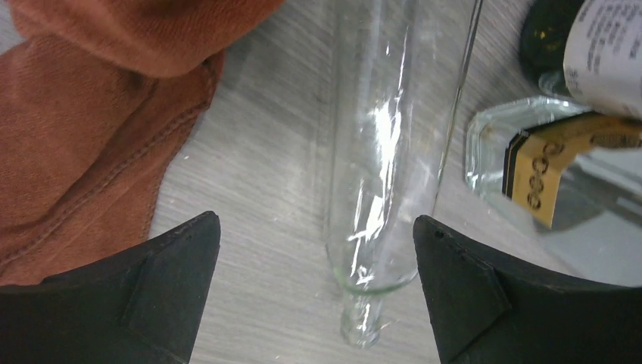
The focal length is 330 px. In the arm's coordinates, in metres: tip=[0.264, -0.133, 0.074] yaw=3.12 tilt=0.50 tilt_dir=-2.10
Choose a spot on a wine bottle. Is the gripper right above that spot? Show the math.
Wine bottle: pixel (581, 41)
Where the gripper would land: (291, 171)
Offset right in the image ≈ 0.134 m
Offset up in the image ≈ 0.076 m
Image right, in the arm's axes = (cos(yaw), sin(yaw)) = (cos(3.12), sin(3.12)) = (-1.000, 0.022)
Image up, in the arm's axes = (-sin(yaw), cos(yaw)) = (-0.022, -1.000)
Move = offset right * image right + offset up * image up = 0.134 * (-1.000, 0.022) + 0.076 * (-0.022, -1.000) = (-0.136, -0.073) m
Goal = tip + move = (0.264, -0.133) + (-0.136, -0.073) = (0.128, -0.206) m
Length of the move = sqrt((-0.136)^2 + (-0.073)^2) = 0.154 m
Lined up (within 0.02 m)? 0.154 >= 0.02, so no
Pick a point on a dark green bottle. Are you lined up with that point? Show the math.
Dark green bottle: pixel (540, 26)
Where the gripper would land: (291, 171)
Offset right in the image ≈ 0.142 m
Offset up in the image ≈ 0.082 m
Image right, in the arm's axes = (cos(yaw), sin(yaw)) = (cos(3.12), sin(3.12)) = (-1.000, 0.022)
Image up, in the arm's axes = (-sin(yaw), cos(yaw)) = (-0.022, -1.000)
Move = offset right * image right + offset up * image up = 0.142 * (-1.000, 0.022) + 0.082 * (-0.022, -1.000) = (-0.144, -0.079) m
Goal = tip + move = (0.264, -0.133) + (-0.144, -0.079) = (0.120, -0.212) m
Length of the move = sqrt((-0.144)^2 + (-0.079)^2) = 0.164 m
Lined up (within 0.02 m)? 0.164 >= 0.02, so no
